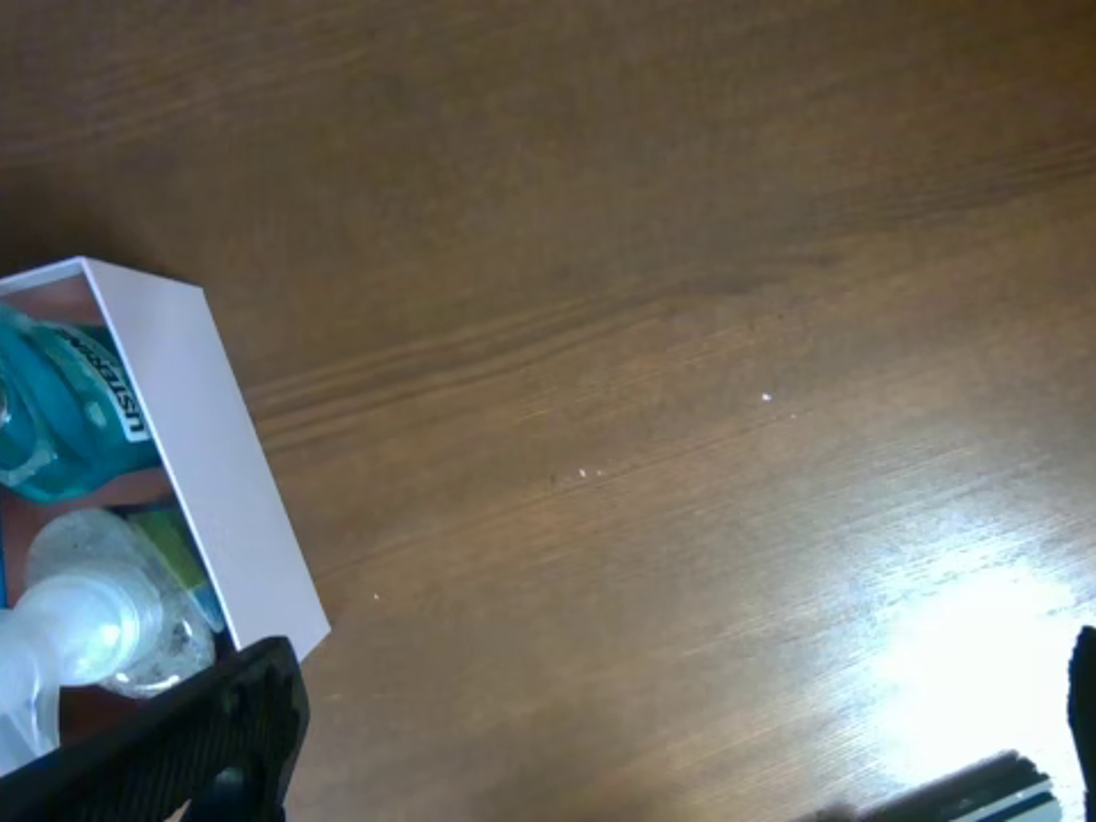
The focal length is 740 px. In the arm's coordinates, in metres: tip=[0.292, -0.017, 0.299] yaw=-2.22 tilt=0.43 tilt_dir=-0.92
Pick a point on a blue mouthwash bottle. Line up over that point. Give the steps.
Blue mouthwash bottle: at (39, 418)
Where the gripper would land: (592, 463)
Error right in the image ≈ -0.188 m
Error up in the image ≈ 0.028 m
Image right, in the arm's axes = (cos(yaw), sin(yaw)) = (cos(-2.22), sin(-2.22)) = (-0.605, -0.797)
Image up, in the arm's axes = (-sin(yaw), cos(yaw)) = (0.797, -0.605)
Move = error right × image right + error up × image up = -0.188 × (-0.605, -0.797) + 0.028 × (0.797, -0.605) = (0.136, 0.133) m
New position = tip + move = (0.292, -0.017) + (0.136, 0.133) = (0.428, 0.116) m
Length of the move = √(0.136² + 0.133²) = 0.190 m
Lined up to begin with (within 0.02 m)? 0.190 ≥ 0.02, so no
